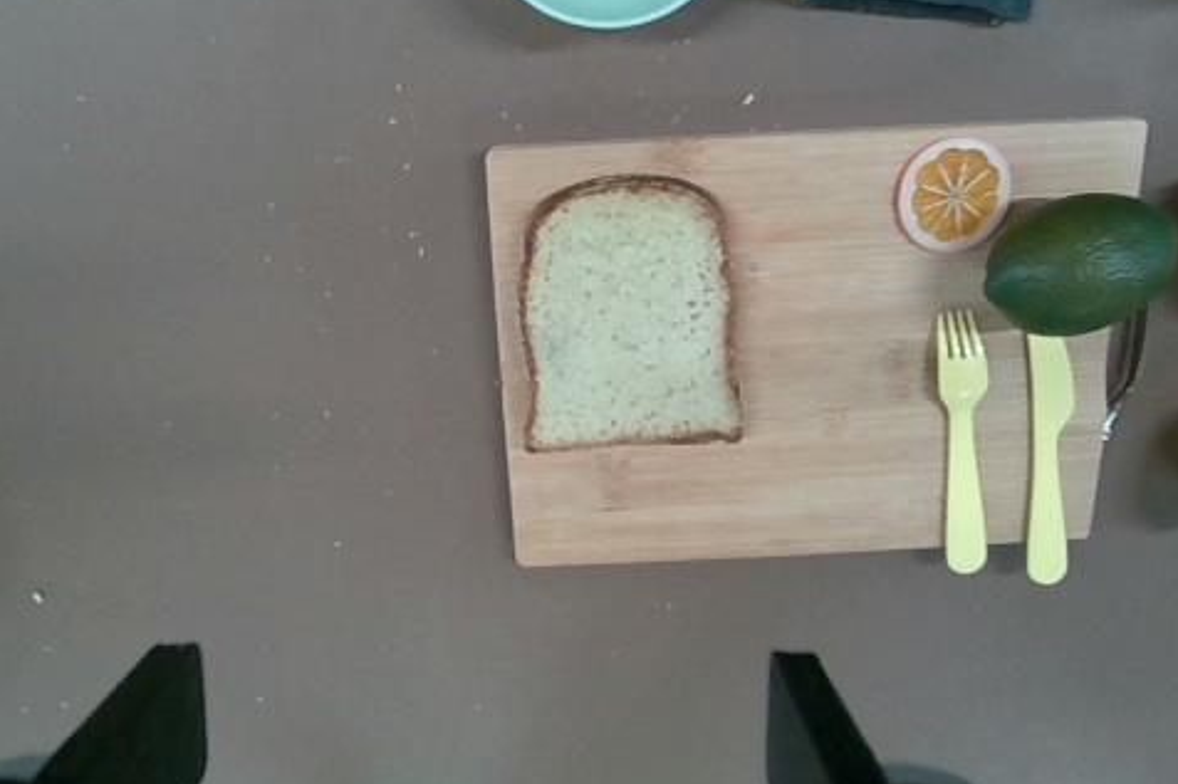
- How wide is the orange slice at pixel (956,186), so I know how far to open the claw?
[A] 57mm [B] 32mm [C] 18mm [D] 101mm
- [A] 57mm
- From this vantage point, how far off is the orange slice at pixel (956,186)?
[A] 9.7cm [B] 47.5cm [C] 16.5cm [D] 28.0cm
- [B] 47.5cm
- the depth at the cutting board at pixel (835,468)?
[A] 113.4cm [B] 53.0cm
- [B] 53.0cm
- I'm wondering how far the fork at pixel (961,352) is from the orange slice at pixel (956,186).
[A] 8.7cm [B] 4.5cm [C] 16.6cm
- [A] 8.7cm
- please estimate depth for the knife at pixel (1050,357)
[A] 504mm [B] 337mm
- [A] 504mm
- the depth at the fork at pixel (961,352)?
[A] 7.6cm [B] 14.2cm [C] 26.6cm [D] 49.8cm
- [D] 49.8cm
